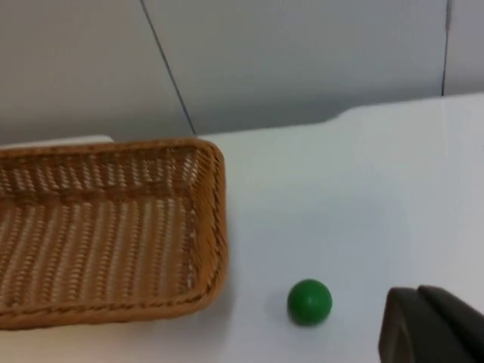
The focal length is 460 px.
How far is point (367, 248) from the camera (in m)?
0.50
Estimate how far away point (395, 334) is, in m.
0.11
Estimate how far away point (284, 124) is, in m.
0.77
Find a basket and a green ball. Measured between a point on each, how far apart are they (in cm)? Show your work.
Basket: pixel (113, 227), depth ≈ 58.8 cm
Green ball: pixel (310, 302), depth ≈ 43.4 cm
Difference in the image plane ≈ 23.5 cm
Depth difference = 58.8 - 43.4 = 15.4 cm
Distance = √(difference in the image plane² + depth difference²) = √(23.5² + 15.4²) = 28.1 cm
